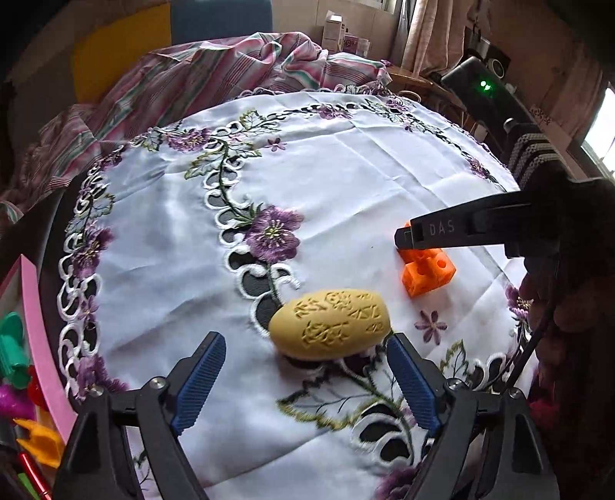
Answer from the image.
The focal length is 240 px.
From the lens, the spot at pixel column 123, row 219 is about 0.188 m away.
Relative to the camera, the spot at pixel column 296, row 412 sits at a depth of 0.124 m.
The z-distance from the camera to the spot at pixel column 154, row 251 is 0.174 m.
The estimated distance from the spot at pixel column 354, row 399 to the white tablecloth seen at column 346, row 184 is 0.207 m.
The image puts the white tablecloth seen at column 346, row 184 at a depth of 0.242 m.
